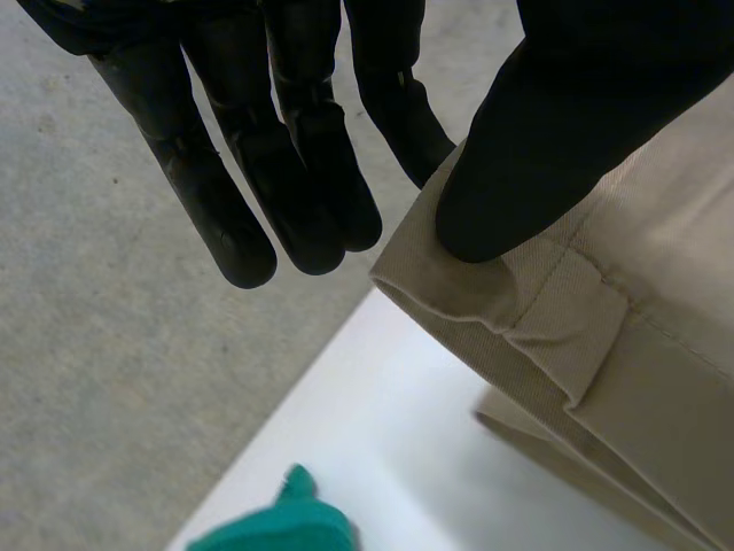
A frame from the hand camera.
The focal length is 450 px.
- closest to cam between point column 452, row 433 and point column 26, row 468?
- point column 452, row 433
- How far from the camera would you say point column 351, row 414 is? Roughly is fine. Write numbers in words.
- forty centimetres
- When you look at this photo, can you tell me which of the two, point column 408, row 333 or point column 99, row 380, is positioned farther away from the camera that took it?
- point column 99, row 380
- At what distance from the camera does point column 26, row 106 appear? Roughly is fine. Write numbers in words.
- forty-seven centimetres
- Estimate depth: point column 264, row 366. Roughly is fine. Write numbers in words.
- fifty-seven centimetres
